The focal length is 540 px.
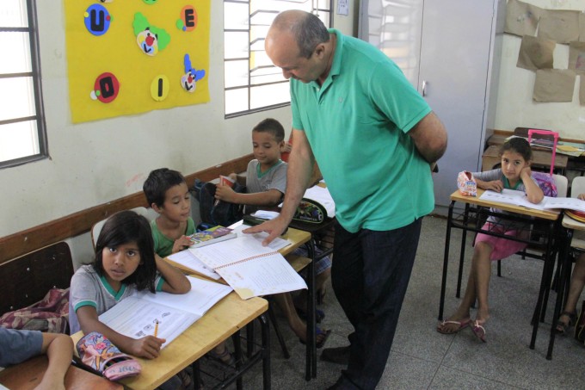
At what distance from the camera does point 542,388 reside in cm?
246

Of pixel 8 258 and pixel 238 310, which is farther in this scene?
pixel 8 258

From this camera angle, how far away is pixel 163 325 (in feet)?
5.05

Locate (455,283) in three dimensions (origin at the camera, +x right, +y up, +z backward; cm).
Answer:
(106, -58, -351)

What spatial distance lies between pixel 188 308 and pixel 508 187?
7.15ft

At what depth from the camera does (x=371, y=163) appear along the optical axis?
6.40 feet

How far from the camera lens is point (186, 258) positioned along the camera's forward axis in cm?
199

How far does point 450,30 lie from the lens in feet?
14.6

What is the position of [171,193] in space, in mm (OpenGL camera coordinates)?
(-537, 8, -2387)

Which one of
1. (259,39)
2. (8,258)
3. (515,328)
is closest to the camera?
(8,258)

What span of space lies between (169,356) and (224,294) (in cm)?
35

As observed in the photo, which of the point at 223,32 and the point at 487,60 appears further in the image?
the point at 487,60

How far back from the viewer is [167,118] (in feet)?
9.81

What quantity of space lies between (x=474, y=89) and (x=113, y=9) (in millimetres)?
3069

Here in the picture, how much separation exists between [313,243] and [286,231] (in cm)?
16

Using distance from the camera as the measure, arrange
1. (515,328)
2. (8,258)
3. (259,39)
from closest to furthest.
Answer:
(8,258) → (515,328) → (259,39)

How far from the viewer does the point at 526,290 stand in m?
3.43

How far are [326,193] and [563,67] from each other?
118 inches

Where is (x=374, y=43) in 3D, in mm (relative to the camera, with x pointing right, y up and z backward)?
(750, 1383, -4906)

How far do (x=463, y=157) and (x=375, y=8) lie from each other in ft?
5.08

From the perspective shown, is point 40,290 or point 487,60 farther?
point 487,60

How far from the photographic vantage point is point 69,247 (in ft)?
7.99

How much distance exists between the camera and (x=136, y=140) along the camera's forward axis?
2805 millimetres
